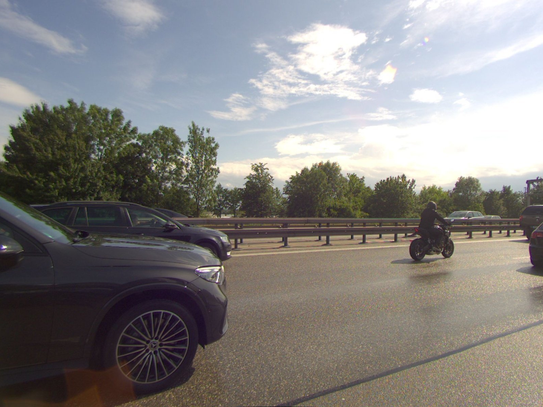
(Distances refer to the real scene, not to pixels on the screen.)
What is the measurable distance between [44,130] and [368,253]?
32.9m

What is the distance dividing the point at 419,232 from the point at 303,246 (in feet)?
12.7

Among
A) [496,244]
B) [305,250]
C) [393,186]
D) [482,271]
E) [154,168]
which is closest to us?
[482,271]

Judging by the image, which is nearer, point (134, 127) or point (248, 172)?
point (134, 127)

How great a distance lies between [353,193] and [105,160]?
40391mm

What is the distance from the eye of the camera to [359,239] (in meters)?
14.5

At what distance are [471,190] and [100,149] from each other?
65.1 m

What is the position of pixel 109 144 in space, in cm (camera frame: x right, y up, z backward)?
(-1840, 640, -3830)

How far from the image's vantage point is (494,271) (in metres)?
7.88

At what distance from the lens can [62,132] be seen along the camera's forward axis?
30120 mm

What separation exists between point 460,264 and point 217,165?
31.4 meters

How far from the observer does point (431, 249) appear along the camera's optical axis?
33.1ft

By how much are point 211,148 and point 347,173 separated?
117 ft

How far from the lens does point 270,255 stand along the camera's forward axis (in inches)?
370

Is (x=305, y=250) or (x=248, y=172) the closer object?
(x=305, y=250)

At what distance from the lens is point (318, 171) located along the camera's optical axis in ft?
144

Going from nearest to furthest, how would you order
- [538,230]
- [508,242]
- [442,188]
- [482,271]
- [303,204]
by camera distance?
[482,271] < [538,230] < [508,242] < [303,204] < [442,188]

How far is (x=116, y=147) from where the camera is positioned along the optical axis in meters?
33.9

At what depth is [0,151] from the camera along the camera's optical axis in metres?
32.3

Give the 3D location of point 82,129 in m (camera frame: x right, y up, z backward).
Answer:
(-18.13, 6.86, -32.45)

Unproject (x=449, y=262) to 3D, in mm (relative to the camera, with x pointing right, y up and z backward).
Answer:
(4738, -1506, -8777)

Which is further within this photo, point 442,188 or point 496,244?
point 442,188

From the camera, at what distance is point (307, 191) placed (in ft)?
143
